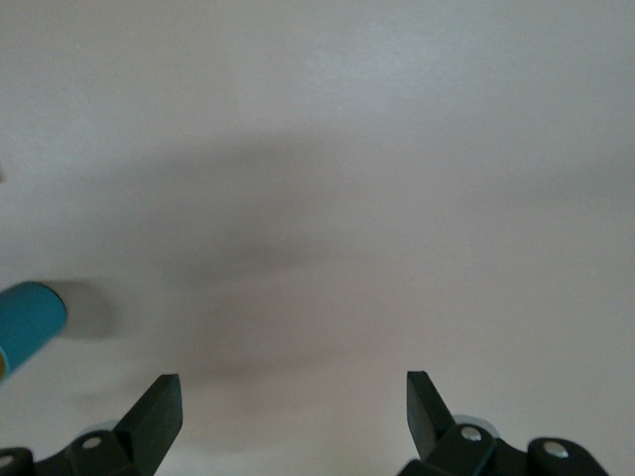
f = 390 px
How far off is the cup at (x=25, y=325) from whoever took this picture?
Somewhere near 38.2 centimeters.
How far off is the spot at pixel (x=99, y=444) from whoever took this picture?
Somewhere near 10.2 centimeters.
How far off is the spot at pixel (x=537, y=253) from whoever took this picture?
Somewhere near 43.2 centimeters.
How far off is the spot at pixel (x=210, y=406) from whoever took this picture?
Somewhere near 50.1 centimeters.
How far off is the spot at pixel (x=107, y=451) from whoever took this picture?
Somewhere near 9.9 centimeters.
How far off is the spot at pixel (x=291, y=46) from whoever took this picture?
Somewhere near 35.9 centimeters.
